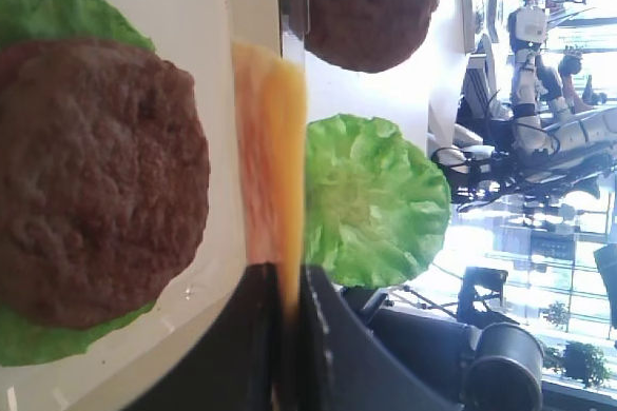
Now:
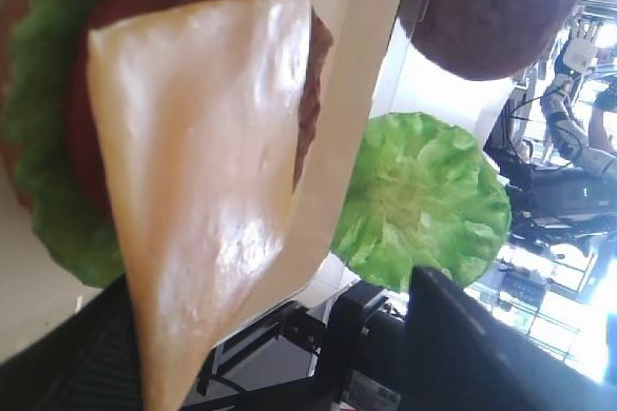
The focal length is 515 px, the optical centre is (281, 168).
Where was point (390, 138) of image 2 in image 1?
[320, 145]
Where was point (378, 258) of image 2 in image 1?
[344, 260]
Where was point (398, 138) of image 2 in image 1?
[327, 143]
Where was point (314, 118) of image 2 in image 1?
[204, 153]
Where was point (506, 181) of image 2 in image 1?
[491, 149]
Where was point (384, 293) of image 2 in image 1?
[380, 290]
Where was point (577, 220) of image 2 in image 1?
[568, 168]
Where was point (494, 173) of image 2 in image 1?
[421, 151]
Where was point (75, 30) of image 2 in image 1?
out of view
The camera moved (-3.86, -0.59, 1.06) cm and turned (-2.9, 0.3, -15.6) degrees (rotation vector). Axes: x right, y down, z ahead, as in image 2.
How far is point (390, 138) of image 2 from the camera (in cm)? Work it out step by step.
Same point in image 1: (320, 145)
Lens distortion: small
Without the rotation = (320, 145) rotated by (2.9, -0.3, 15.6) degrees = (326, 130)
Disparity in x = 326 - 390 = -64 px
Pixels from centre = 326 - 281 = 45 px
Depth = (focal length × move right - pixels from centre × move ahead) / disparity = (515 × (-3.86) - 45 × 1.06) / (-64) = (-1987.9 - 47.7) / (-64) = -2035.6 / (-64) = 31.8 cm
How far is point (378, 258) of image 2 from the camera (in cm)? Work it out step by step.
Same point in image 1: (344, 260)
Lens distortion: small
Without the rotation = (344, 260) rotated by (2.9, -0.3, 15.6) degrees = (317, 247)
Disparity in x = 317 - 378 = -61 px
Pixels from centre = 317 - 281 = 36 px
Depth = (focal length × move right - pixels from centre × move ahead) / disparity = (515 × (-3.86) - 36 × 1.06) / (-61) = (-1987.9 - 38.16) / (-61) = -2026.06 / (-61) = 33.2 cm
